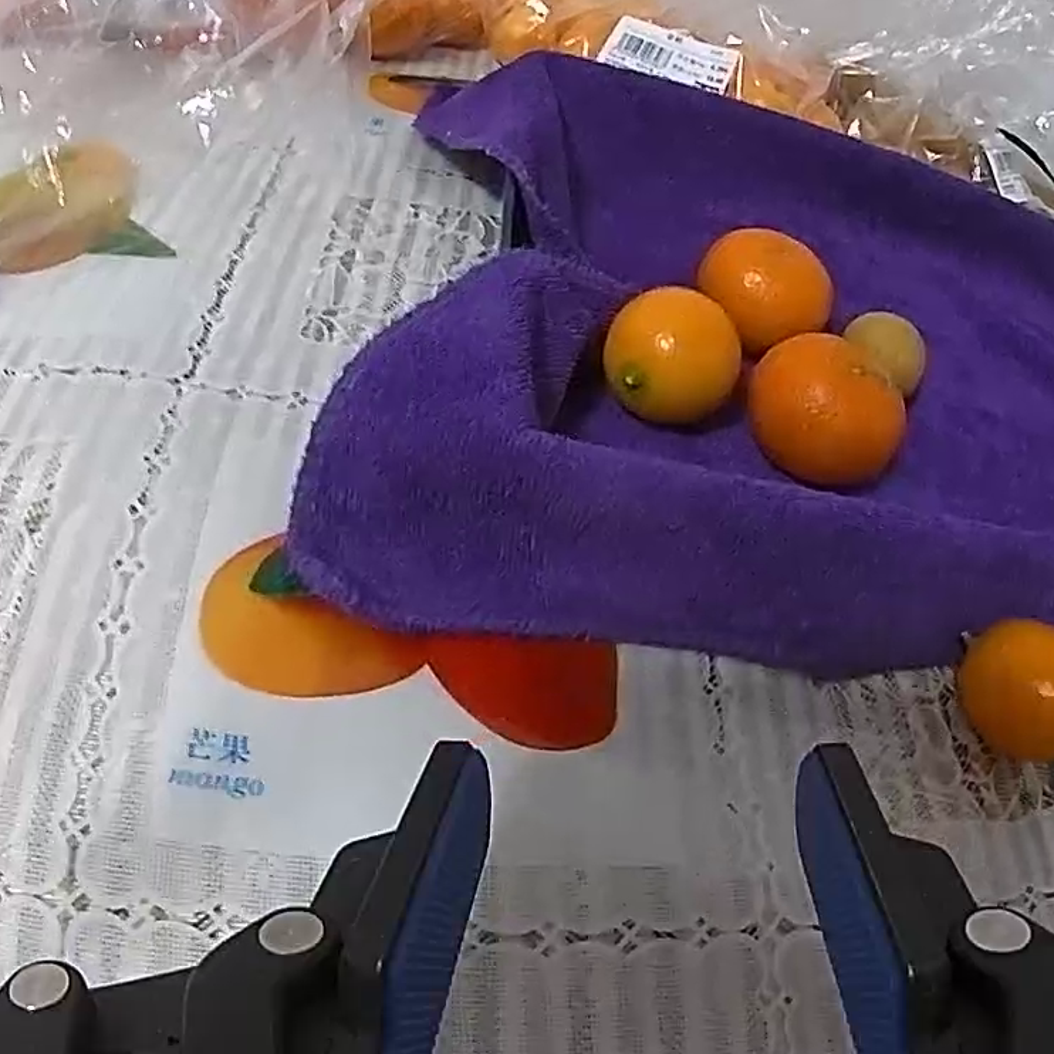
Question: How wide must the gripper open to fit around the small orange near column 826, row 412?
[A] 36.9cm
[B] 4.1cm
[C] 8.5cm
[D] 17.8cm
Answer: [B]

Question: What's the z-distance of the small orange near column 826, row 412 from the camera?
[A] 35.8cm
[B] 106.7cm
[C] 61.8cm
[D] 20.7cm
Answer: [D]

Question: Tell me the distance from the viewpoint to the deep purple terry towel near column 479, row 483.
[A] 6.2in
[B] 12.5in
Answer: [A]

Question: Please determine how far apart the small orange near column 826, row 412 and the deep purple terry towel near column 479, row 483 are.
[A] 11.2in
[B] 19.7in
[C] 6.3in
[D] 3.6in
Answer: [D]

